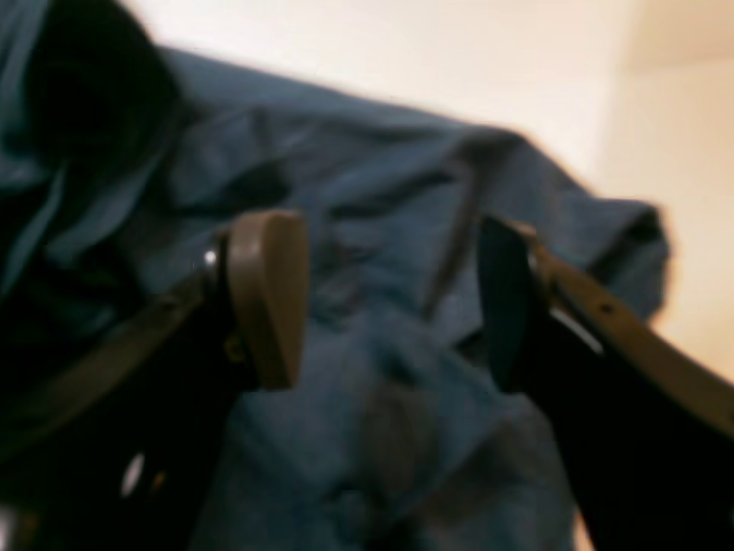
Question: Which of pixel <703, 106> and pixel <334, 447> is the camera farther from?
Answer: pixel <703, 106>

Question: So how far away from us is pixel <338, 205> in this picture? Use mm. A rough figure will do. Spell it out.
Answer: one hundred eighty-five millimetres

Question: the camera and pixel <87, 308> more than 71 millimetres apart? Return a boolean.
Answer: true

Question: If I'm looking through this camera, how far away is pixel <456, 520>? Use mm. A rough figure will do. Spell it out.
Answer: one hundred sixty-six millimetres

Question: If you stretched a string from pixel <426, 253> straight to pixel <435, 373>, how long would it be? Use mm. A rough figure will do. Spell it out.
Answer: fifty-one millimetres

Question: So how far away from us is pixel <435, 373> in this picture? Use mm. A rough figure will do. Spell it out.
Answer: one hundred seventy-four millimetres

Question: Quick check: how far is pixel <703, 106> from pixel <338, 205>? Use mm. A rough figure will do. Spell it out.
Answer: one hundred ninety-six millimetres

